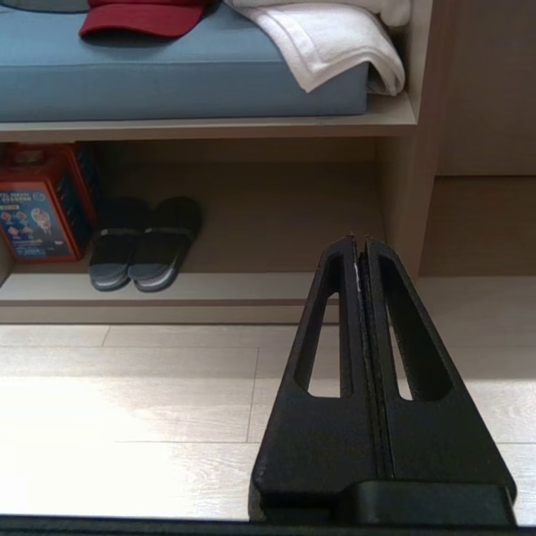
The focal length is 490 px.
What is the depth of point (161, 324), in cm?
97.7
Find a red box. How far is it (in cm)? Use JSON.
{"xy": [27, 190], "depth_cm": 89.6}
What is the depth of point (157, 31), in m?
0.66
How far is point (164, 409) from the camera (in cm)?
84.0
